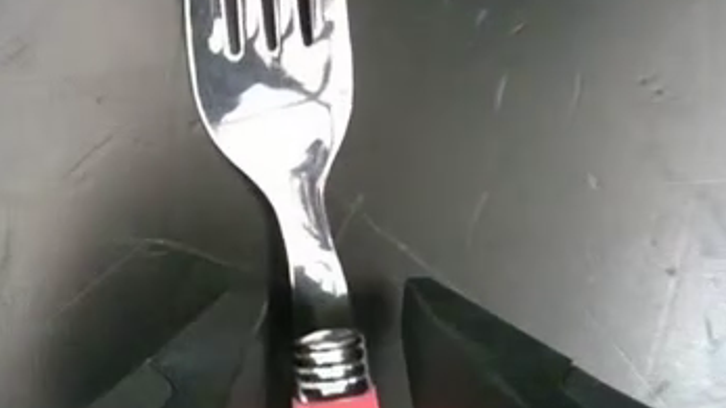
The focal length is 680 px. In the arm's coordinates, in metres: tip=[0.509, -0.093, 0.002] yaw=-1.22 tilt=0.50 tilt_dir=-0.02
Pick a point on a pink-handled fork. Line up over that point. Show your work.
Pink-handled fork: at (296, 162)
Going straight down, the gripper lands at: (332, 305)
Error right in the image ~ -0.007 m
Error up in the image ~ 0.022 m
Image right, in the arm's axes = (cos(yaw), sin(yaw)) = (cos(-1.22), sin(-1.22)) = (0.344, -0.939)
Image up, in the arm's axes = (-sin(yaw), cos(yaw)) = (0.939, 0.344)
Move = error right * image right + error up * image up = -0.007 * (0.344, -0.939) + 0.022 * (0.939, 0.344) = (0.018, 0.014) m
Target = tip + move = (0.509, -0.093) + (0.018, 0.014) = (0.527, -0.079) m
Length of the move = sqrt(0.018**2 + 0.014**2) = 0.023 m
Lined up before moving (within 0.02 m)? 0.023 >= 0.02, so no
